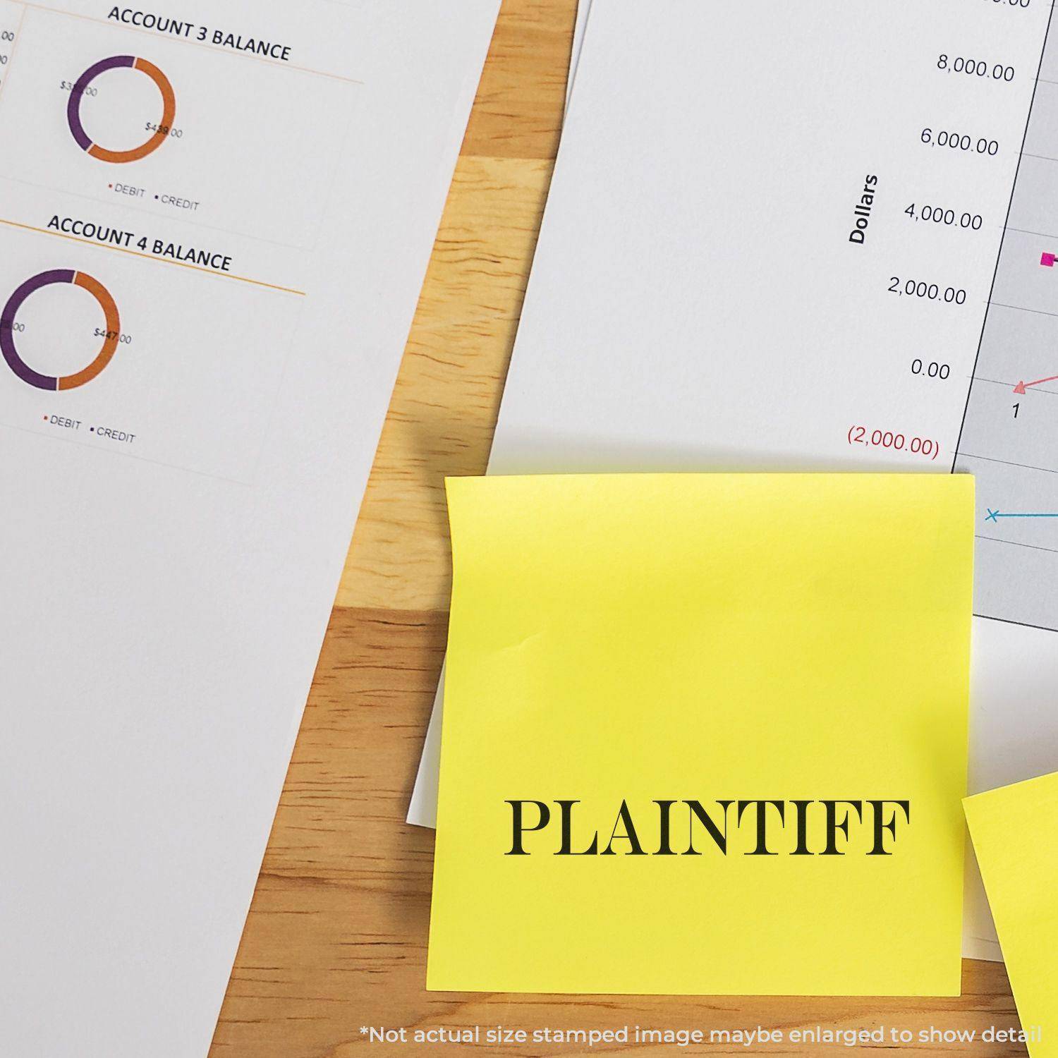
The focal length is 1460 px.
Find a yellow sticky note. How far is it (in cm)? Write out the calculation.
Pixel: (702, 736)
Edges: (432, 922), (969, 554)
Size in the image = sqrt((969 - 432)^2 + (922 - 554)^2) = 651 px
True size: about 9.4 cm
Depth = focal length * true size / size in the image = 1460 * 9.4 / 651 = 21.1 cm
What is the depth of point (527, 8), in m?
0.217
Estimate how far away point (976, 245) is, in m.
0.212
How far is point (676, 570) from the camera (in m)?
0.213
